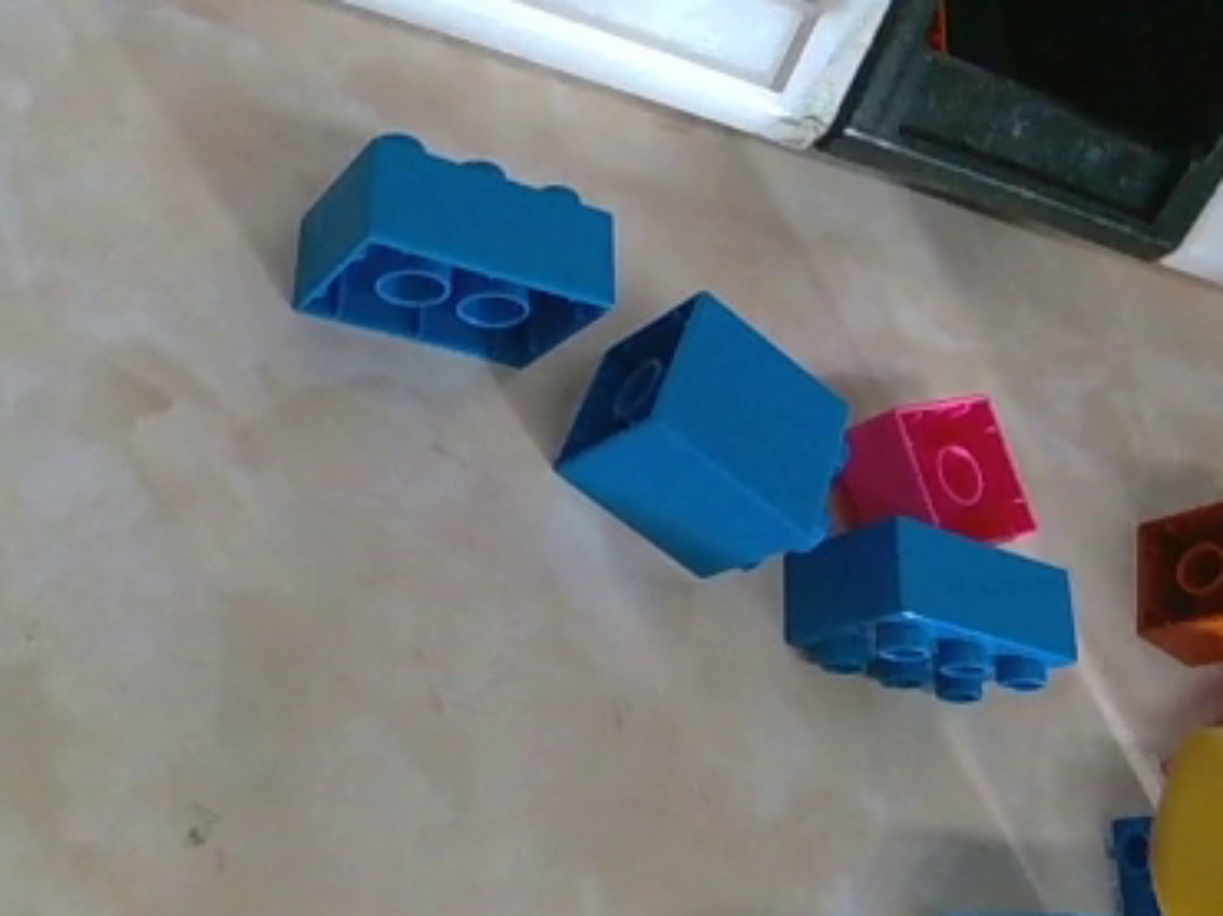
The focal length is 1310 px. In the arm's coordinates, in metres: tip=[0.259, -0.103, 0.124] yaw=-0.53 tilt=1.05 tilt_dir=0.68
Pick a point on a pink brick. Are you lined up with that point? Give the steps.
Pink brick: at (930, 461)
Where the gripper would land if lowered straight down: (79, 889)
Error right in the picture ≈ 0.156 m
Error up in the picture ≈ 0.088 m
Picture right, in the arm's axes = (cos(yaw), sin(yaw)) = (cos(-0.53), sin(-0.53)) = (0.863, -0.506)
Picture up, in the arm's axes = (-sin(yaw), cos(yaw)) = (0.506, 0.863)
Move = error right × picture right + error up × picture up = 0.156 × (0.863, -0.506) + 0.088 × (0.506, 0.863) = (0.179, -0.003) m
Target = tip + move = (0.259, -0.103) + (0.179, -0.003) = (0.438, -0.106) m
Length of the move = √(0.179² + (-0.003)²) = 0.179 m
Lined up (within 0.02 m)? 0.179 ≥ 0.02, so no
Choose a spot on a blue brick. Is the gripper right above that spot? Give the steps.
Blue brick: at (702, 438)
Where the gripper would land if lowered straight down: (79, 889)
Error right in the picture ≈ 0.086 m
Error up in the picture ≈ 0.075 m
Picture right, in the arm's axes = (cos(yaw), sin(yaw)) = (cos(-0.53), sin(-0.53)) = (0.863, -0.506)
Picture up, in the arm's axes = (-sin(yaw), cos(yaw)) = (0.506, 0.863)
Move = error right × picture right + error up × picture up = 0.086 × (0.863, -0.506) + 0.075 × (0.506, 0.863) = (0.112, 0.021) m
Target = tip + move = (0.259, -0.103) + (0.112, 0.021) = (0.371, -0.082) m
Length of the move = √(0.112² + 0.021²) = 0.114 m
Lined up (within 0.02 m)? 0.114 ≥ 0.02, so no
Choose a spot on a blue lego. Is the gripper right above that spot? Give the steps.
Blue lego: at (431, 252)
Where the gripper would land if lowered straight down: (79, 889)
Error right in the picture ≈ 0.032 m
Error up in the picture ≈ 0.095 m
Picture right, in the arm's axes = (cos(yaw), sin(yaw)) = (cos(-0.53), sin(-0.53)) = (0.863, -0.506)
Picture up, in the arm's axes = (-sin(yaw), cos(yaw)) = (0.506, 0.863)
Move = error right × picture right + error up × picture up = 0.032 × (0.863, -0.506) + 0.095 × (0.506, 0.863) = (0.076, 0.066) m
Target = tip + move = (0.259, -0.103) + (0.076, 0.066) = (0.335, -0.037) m
Length of the move = √(0.076² + 0.066²) = 0.101 m
Lined up (within 0.02 m)? 0.101 ≥ 0.02, so no
